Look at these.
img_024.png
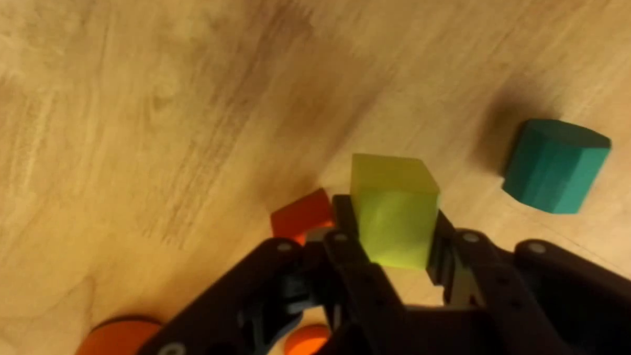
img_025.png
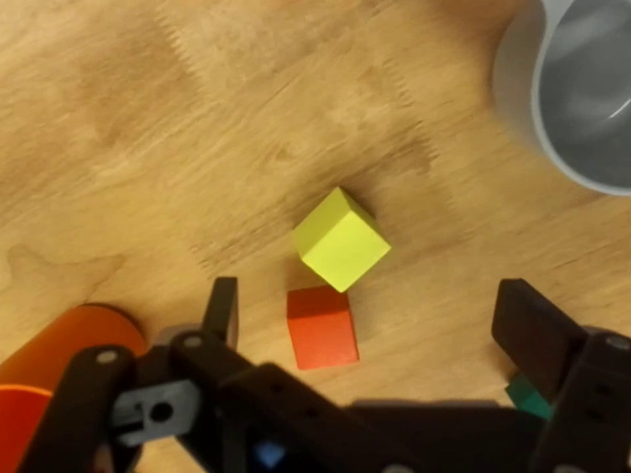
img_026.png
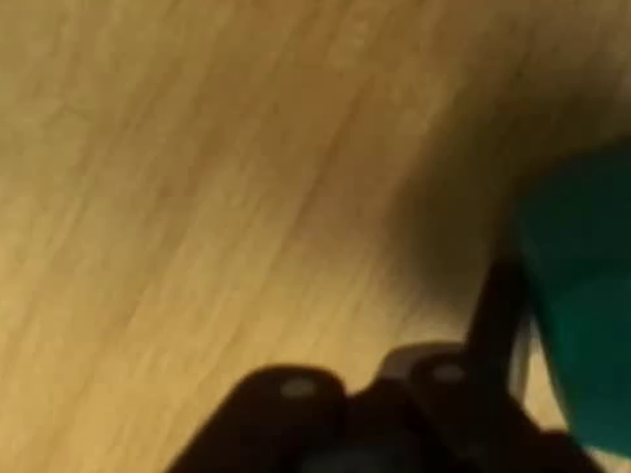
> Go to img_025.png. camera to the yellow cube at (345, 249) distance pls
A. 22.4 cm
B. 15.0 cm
A.
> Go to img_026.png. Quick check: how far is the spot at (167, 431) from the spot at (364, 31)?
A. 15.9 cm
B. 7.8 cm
B.
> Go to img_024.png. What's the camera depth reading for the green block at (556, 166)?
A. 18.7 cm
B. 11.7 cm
A.
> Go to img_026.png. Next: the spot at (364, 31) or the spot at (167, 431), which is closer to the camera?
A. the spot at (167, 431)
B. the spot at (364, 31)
B.
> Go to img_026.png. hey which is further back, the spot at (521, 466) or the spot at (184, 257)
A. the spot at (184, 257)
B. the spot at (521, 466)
A.
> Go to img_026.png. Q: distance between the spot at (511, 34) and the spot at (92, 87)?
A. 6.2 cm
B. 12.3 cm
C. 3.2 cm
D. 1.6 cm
A.
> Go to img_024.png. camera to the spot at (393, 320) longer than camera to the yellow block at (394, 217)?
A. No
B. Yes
A.
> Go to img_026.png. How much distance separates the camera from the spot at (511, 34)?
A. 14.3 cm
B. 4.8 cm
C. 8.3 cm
A.
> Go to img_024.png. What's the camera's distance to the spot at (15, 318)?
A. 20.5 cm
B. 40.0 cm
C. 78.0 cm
A.
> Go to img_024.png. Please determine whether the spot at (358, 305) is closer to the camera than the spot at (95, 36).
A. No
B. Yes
B.
